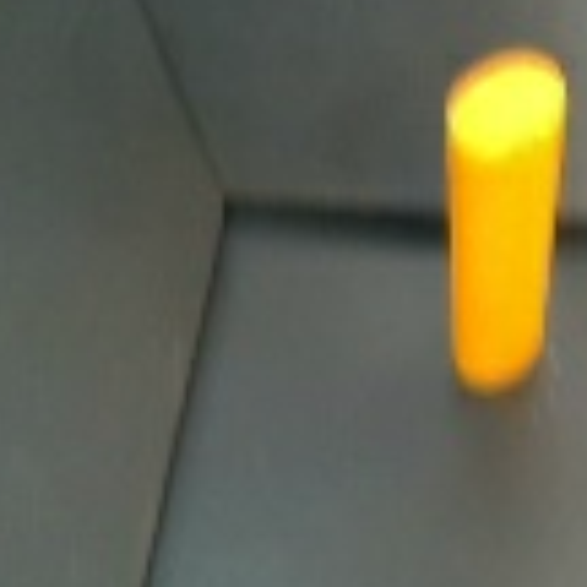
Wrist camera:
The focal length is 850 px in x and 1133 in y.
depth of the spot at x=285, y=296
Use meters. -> The spot at x=285, y=296 has a depth from the camera of 0.335 meters.
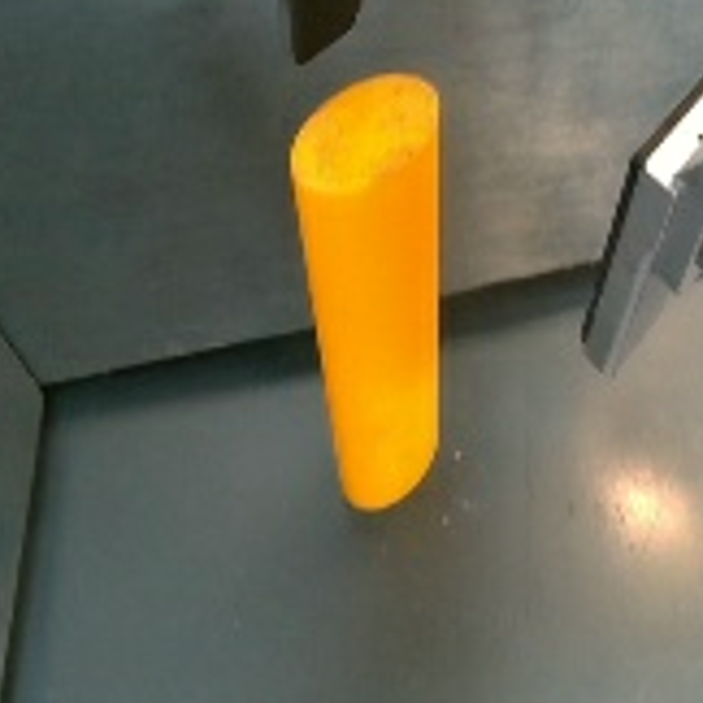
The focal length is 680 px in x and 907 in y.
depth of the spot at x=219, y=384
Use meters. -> The spot at x=219, y=384 has a depth from the camera of 0.240 meters.
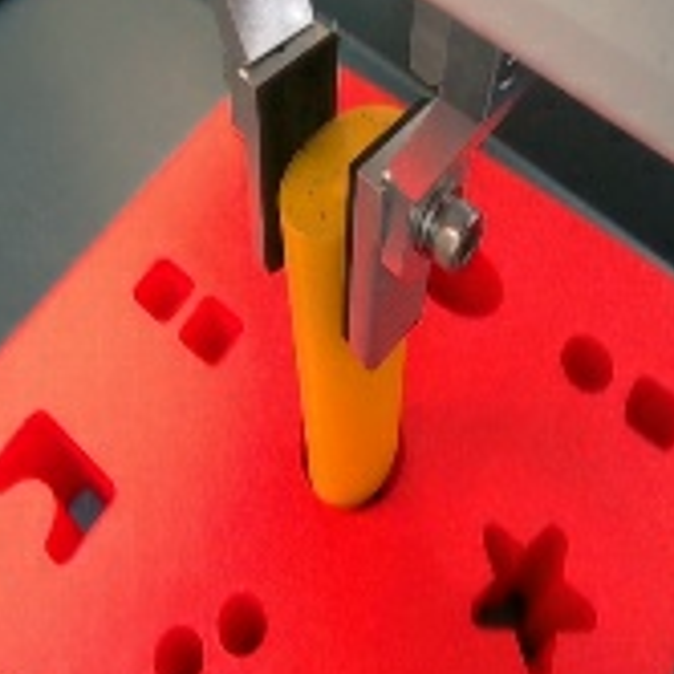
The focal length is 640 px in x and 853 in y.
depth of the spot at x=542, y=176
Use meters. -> The spot at x=542, y=176 has a depth from the camera of 0.335 meters.
